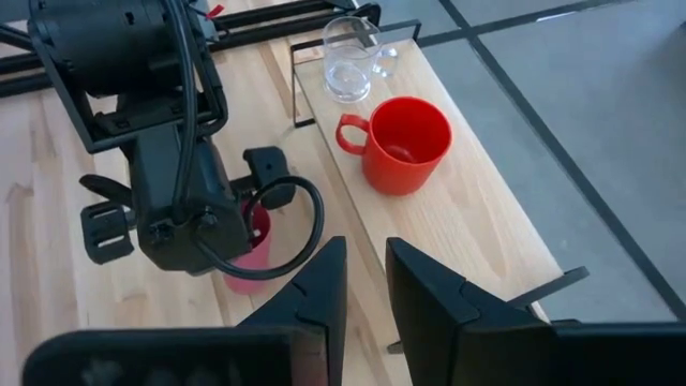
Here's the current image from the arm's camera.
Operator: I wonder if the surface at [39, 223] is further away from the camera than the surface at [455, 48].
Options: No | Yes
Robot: No
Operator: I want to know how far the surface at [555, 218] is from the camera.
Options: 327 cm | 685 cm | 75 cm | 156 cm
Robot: 156 cm
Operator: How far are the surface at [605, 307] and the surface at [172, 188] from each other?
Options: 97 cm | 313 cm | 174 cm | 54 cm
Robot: 174 cm
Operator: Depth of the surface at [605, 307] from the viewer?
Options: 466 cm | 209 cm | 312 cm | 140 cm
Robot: 140 cm
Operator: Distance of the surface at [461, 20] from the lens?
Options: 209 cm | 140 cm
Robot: 209 cm
